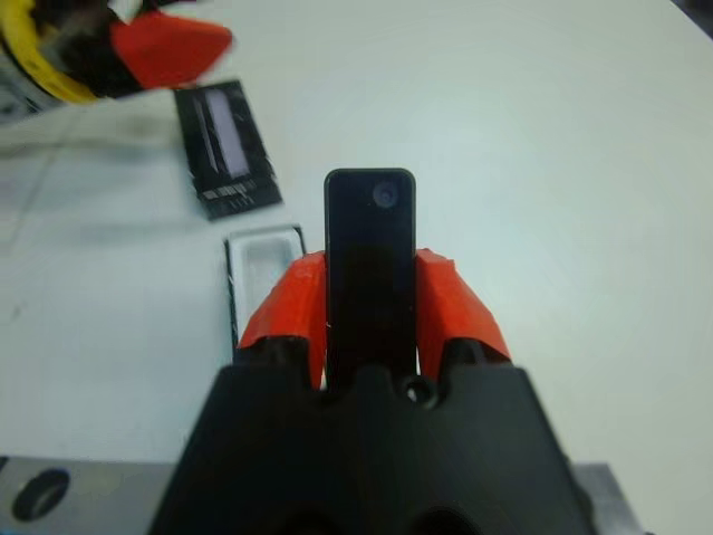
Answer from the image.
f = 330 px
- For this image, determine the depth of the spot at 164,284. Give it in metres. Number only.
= 0.220
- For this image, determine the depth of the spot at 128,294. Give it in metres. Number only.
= 0.216
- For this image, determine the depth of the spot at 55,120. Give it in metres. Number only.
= 0.288
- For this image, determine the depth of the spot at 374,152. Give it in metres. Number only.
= 0.282
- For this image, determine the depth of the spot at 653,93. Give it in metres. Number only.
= 0.328
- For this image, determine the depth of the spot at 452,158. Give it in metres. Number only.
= 0.280
